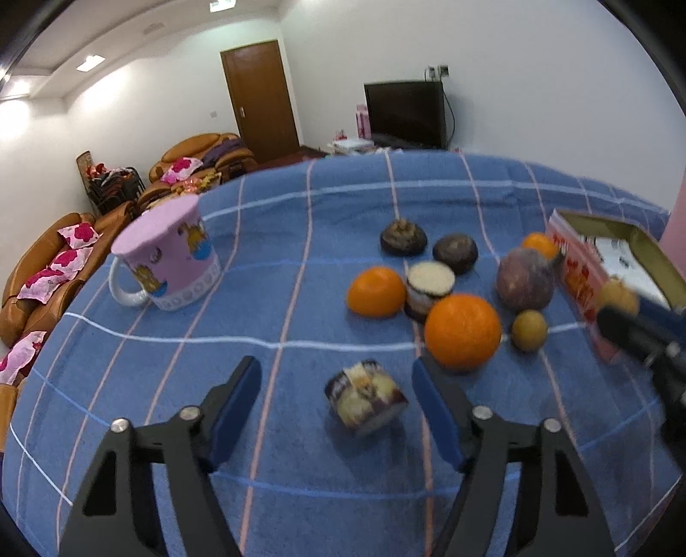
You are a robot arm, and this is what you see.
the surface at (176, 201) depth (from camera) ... 22.2 centimetres
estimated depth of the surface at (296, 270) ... 23.1 centimetres
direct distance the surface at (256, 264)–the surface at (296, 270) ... 4.7 centimetres
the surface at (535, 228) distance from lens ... 22.0 centimetres
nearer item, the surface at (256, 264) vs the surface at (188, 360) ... the surface at (188, 360)
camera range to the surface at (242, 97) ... 296.0 centimetres
